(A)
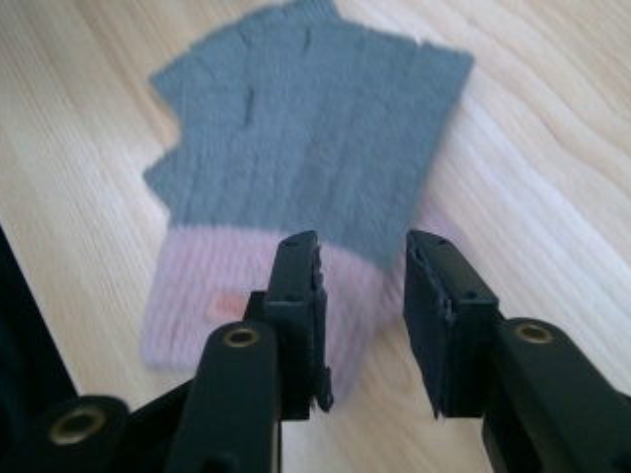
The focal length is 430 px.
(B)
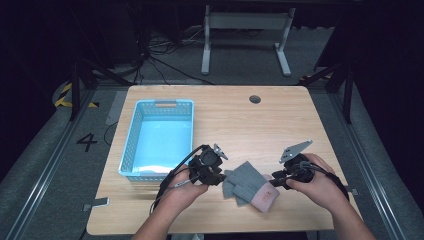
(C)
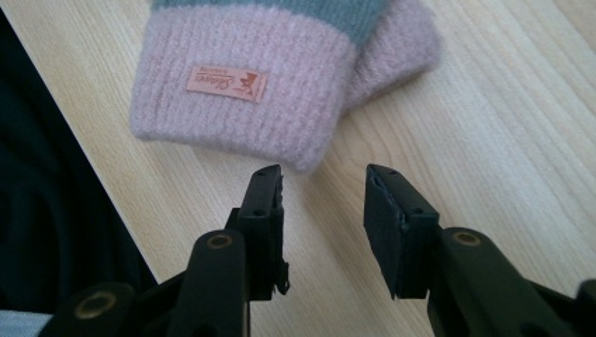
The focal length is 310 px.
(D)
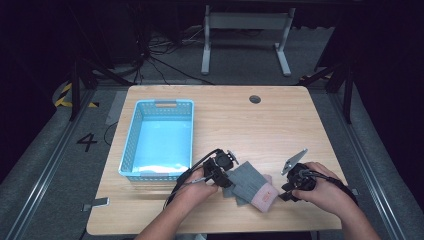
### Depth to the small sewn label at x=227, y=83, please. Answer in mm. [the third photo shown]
106

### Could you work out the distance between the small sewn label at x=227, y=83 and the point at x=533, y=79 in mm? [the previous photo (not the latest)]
125

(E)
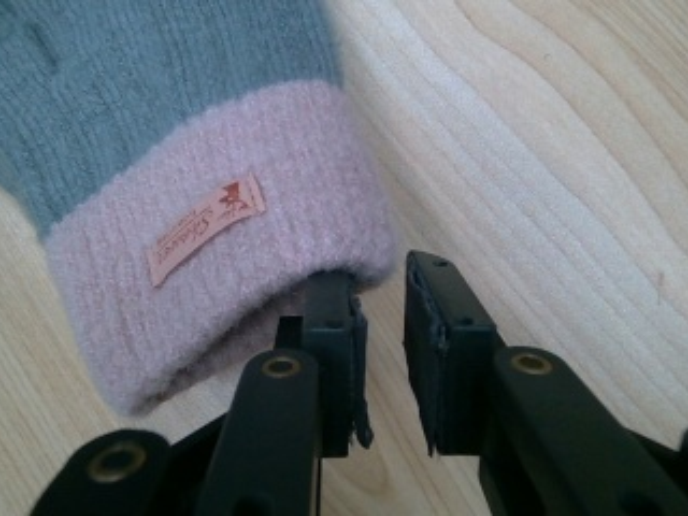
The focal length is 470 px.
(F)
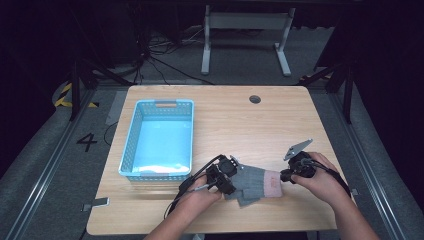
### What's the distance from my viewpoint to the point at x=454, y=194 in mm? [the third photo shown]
131

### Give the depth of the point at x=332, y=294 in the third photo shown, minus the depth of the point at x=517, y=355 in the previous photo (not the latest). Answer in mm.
65

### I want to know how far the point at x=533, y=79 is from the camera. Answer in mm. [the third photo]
126

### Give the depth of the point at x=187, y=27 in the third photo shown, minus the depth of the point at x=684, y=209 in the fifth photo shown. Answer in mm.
-33

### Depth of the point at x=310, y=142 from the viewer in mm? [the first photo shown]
176

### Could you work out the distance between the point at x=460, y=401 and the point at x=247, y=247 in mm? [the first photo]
109

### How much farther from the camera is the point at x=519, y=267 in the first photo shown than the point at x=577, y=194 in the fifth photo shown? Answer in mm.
26

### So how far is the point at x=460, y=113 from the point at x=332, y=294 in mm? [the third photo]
97

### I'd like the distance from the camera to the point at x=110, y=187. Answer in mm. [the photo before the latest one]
129

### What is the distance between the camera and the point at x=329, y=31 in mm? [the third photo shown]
103

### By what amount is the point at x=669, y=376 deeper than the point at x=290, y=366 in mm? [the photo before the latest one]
68

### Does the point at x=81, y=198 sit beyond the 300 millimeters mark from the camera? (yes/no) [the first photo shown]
no

